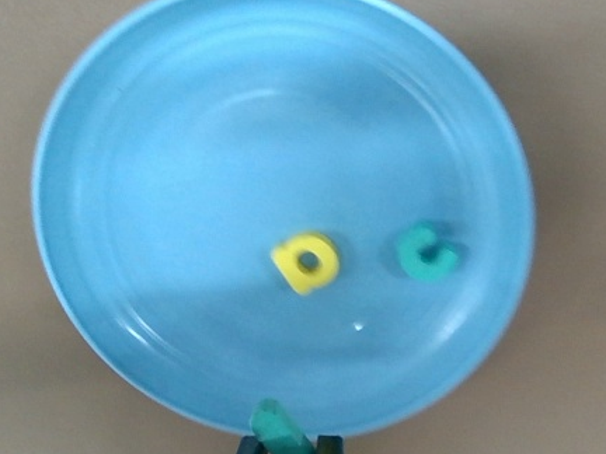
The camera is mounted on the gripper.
What's the camera's distance to the spot at (383, 174)?
1) 14 cm
2) 22 cm
3) 59 cm
4) 36 cm
2
Estimate the distance from the camera to the spot at (105, 143).
1) 22 cm
2) 11 cm
3) 44 cm
1
Camera distance of the spot at (89, 170)?
1) 39 cm
2) 66 cm
3) 23 cm
4) 13 cm
3
Which of these two is further from the camera: the spot at (574, 415), the spot at (406, 39)?
1) the spot at (406, 39)
2) the spot at (574, 415)
2
How far does the spot at (530, 345) lie from the point of view of this shot?
1) 12 cm
2) 53 cm
3) 25 cm
3
How far is it from the spot at (415, 397) over to the spot at (574, 415)?
1) 4 cm
2) 9 cm
2
Q: distance between the spot at (406, 39) and the spot at (530, 345)?
1) 15 cm
2) 26 cm
1
what is distance of the spot at (415, 397) to the camera
1) 24 cm
2) 14 cm
1
